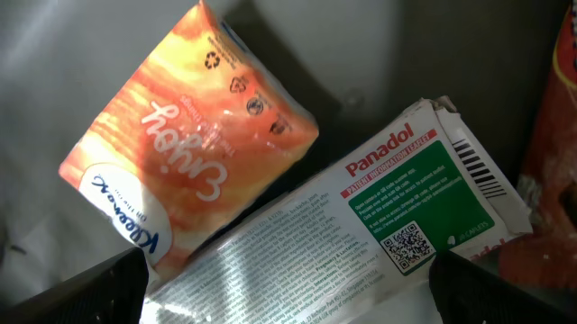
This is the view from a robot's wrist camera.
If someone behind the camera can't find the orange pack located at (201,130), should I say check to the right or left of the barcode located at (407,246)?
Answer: left
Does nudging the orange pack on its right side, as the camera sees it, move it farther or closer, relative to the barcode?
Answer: farther
